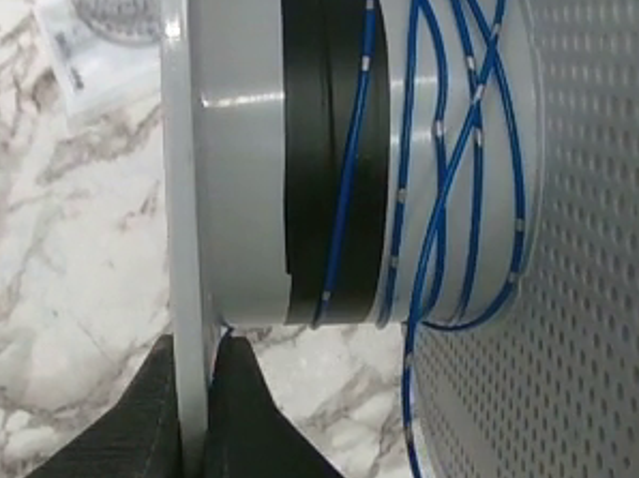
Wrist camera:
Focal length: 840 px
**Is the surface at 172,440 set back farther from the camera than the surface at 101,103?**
No.

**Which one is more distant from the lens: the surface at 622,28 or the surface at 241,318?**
surface at 241,318

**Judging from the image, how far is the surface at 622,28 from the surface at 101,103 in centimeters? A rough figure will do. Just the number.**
39

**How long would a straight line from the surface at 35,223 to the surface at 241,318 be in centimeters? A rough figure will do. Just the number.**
34

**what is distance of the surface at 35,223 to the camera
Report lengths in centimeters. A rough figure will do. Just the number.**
48

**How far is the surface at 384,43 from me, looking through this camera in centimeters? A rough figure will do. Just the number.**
16

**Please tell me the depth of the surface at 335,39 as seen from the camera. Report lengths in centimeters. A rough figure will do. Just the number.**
16

